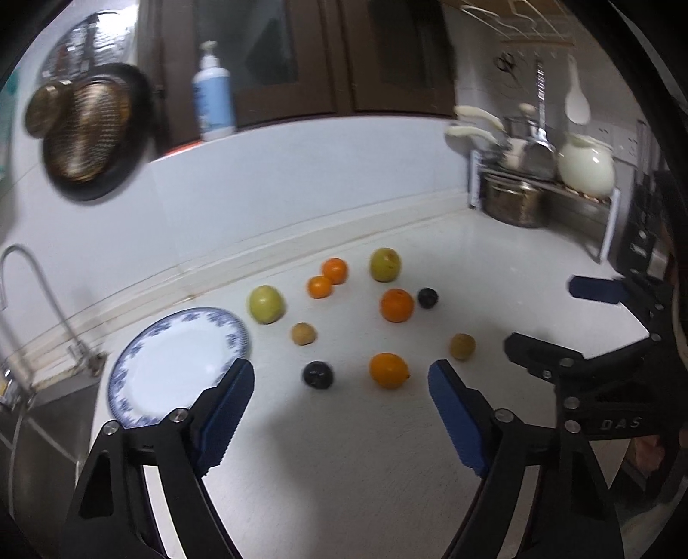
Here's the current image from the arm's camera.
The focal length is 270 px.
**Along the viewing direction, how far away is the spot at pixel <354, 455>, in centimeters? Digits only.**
18

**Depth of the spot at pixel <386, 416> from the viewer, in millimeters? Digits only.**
211

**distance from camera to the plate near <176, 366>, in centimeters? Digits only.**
28

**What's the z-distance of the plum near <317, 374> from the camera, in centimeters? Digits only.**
24

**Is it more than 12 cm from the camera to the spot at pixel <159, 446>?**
No.

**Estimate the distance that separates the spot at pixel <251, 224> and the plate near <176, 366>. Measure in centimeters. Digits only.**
27

